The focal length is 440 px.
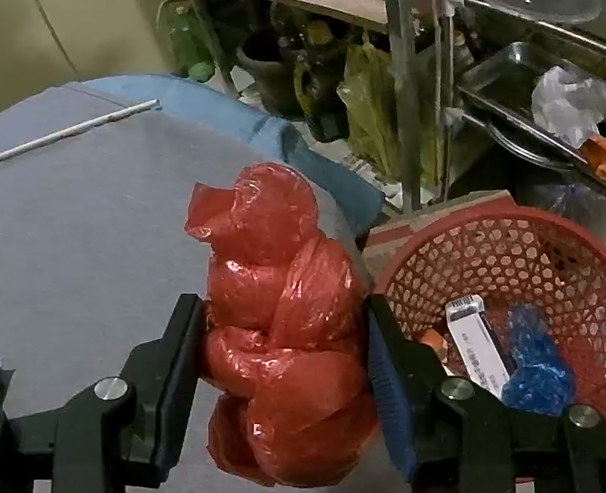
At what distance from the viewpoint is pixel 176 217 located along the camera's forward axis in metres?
0.374

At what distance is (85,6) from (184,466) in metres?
1.549

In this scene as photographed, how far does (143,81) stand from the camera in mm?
541

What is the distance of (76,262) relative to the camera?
0.369 m

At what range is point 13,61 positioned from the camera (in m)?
1.192

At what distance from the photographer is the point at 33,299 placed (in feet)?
1.162

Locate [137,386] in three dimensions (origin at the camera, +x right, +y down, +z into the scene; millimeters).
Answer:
(-32, 29, 81)

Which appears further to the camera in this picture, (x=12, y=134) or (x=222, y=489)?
(x=12, y=134)

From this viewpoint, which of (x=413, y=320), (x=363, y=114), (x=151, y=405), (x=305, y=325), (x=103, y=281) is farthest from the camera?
(x=363, y=114)

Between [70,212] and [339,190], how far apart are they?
0.331 m

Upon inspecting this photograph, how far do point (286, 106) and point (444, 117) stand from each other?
0.508 meters

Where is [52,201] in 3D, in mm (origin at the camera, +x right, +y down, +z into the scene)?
(-277, -44, 432)

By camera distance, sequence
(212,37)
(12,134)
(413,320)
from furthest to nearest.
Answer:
1. (212,37)
2. (12,134)
3. (413,320)

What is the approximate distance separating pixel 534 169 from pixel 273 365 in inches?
30.44

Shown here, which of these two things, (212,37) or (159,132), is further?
(212,37)

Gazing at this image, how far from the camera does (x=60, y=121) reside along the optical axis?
53.2 centimetres

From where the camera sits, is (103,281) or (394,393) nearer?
(394,393)

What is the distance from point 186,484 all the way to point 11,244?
0.328m

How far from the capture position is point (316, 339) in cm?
10.1

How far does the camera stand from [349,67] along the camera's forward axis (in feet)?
2.510

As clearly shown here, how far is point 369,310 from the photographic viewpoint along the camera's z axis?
4.41 inches

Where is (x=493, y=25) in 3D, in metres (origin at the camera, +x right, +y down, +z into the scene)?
(0.421, -0.461, 0.802)
